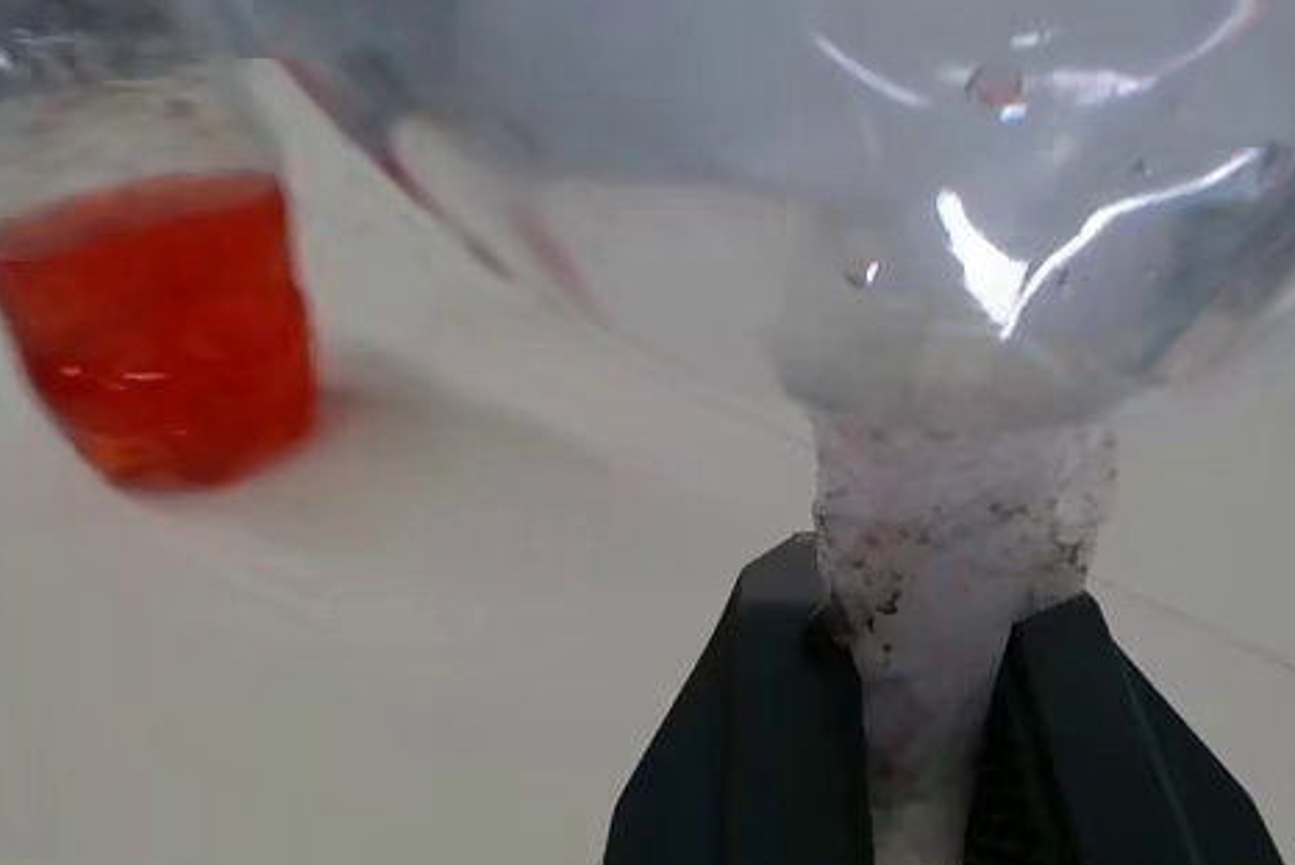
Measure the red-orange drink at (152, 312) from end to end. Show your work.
Real size ≈ 7.6 cm
Endpoints: (121, 186), (196, 486)
Apparent size = √((196 - 121)² + (486 - 186)²) = 309 px
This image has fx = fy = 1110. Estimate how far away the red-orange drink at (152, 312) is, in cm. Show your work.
Distance from the camera = focal length · real size / apparent size = 1110 · 7.6 / 309 = 27.3 cm
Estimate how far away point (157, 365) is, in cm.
25.8
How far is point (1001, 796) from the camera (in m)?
0.075
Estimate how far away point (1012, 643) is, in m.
0.074
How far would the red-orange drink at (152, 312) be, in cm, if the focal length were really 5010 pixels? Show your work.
Distance from the camera = focal length · real size / apparent size = 5010 · 7.6 / 309 = 123.2 cm
